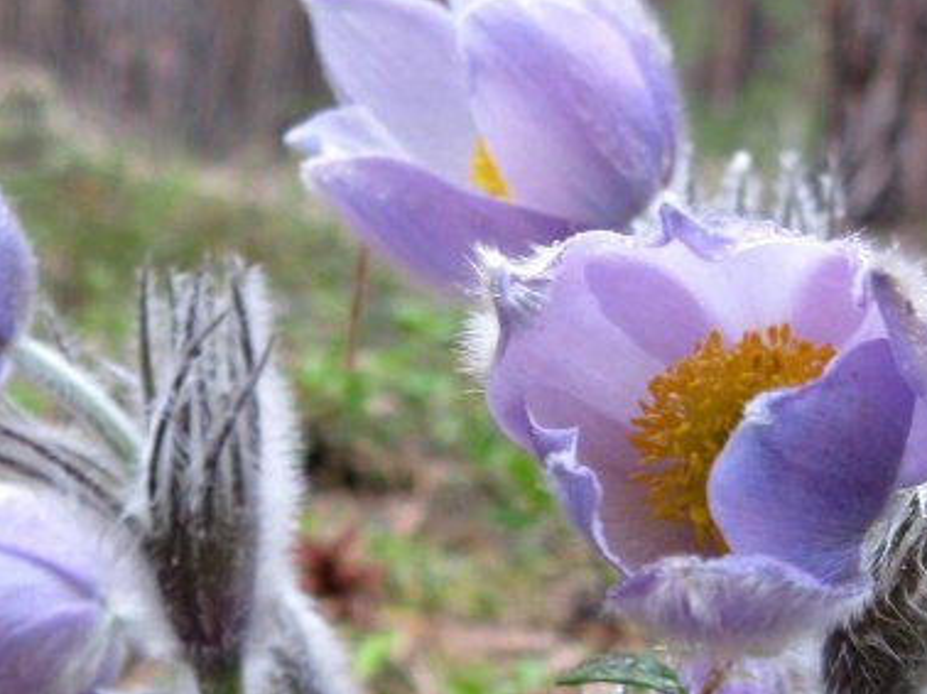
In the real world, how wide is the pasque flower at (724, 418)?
5 cm

